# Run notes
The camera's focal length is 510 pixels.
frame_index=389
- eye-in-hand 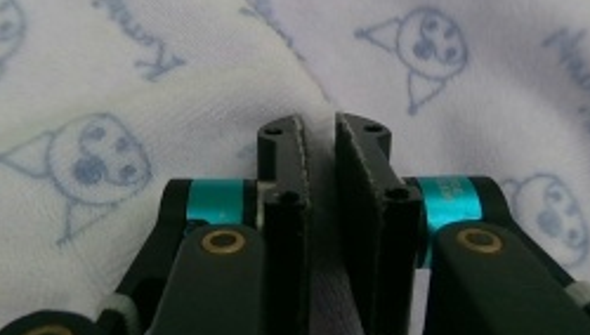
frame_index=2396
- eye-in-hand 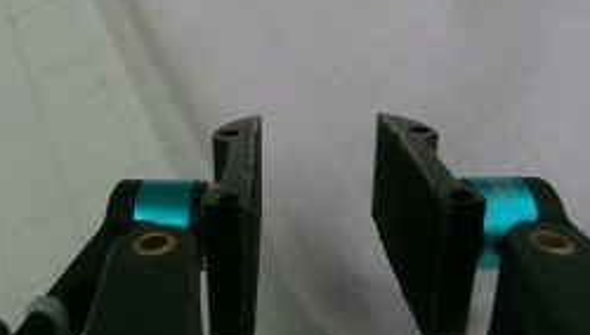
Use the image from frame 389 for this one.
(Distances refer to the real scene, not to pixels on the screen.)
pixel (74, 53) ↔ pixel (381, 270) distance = 88 mm
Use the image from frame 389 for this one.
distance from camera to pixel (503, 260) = 69 mm
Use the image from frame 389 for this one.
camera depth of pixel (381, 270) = 82 mm
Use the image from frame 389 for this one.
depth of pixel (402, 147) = 113 mm
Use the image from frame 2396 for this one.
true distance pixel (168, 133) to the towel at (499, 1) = 120 mm
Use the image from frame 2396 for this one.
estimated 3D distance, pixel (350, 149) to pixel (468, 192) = 76 mm
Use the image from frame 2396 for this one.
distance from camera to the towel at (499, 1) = 176 mm
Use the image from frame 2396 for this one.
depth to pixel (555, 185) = 141 mm
